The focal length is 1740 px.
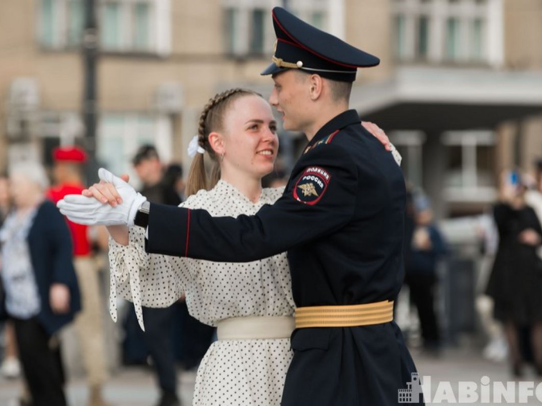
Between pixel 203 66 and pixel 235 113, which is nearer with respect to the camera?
pixel 235 113

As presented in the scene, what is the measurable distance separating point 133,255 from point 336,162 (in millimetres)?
778

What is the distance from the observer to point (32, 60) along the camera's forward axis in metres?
36.3

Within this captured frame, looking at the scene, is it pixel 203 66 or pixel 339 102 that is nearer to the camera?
pixel 339 102

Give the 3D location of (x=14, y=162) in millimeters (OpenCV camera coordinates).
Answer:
(-5323, -849, 36069)

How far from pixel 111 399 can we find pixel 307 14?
26951mm

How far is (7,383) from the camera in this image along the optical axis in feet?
54.7

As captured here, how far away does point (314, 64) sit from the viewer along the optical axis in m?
5.85

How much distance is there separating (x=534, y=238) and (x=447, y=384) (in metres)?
3.67

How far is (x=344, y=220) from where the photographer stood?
5.53 metres

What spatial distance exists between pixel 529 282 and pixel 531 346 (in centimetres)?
124

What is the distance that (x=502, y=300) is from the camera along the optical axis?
16621 mm

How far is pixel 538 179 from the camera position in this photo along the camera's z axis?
17.6 meters

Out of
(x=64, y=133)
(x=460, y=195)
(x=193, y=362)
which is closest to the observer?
(x=193, y=362)

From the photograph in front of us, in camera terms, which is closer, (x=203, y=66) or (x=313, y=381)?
(x=313, y=381)

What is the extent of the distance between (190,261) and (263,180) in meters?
7.83

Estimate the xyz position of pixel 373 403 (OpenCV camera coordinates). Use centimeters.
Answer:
(33, 65, 567)

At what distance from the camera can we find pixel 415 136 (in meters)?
41.9

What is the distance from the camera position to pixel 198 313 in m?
6.37

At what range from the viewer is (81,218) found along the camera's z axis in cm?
540

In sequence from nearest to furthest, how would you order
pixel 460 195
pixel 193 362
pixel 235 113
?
pixel 235 113 → pixel 193 362 → pixel 460 195

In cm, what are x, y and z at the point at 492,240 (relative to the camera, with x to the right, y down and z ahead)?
(250, 43, 1970)

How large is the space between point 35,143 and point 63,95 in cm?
119
